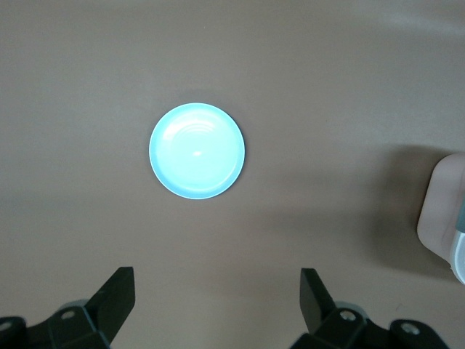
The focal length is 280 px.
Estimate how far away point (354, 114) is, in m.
0.544
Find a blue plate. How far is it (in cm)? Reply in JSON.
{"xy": [196, 147], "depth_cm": 55.4}
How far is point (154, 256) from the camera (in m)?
0.590
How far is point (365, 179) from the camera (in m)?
0.558
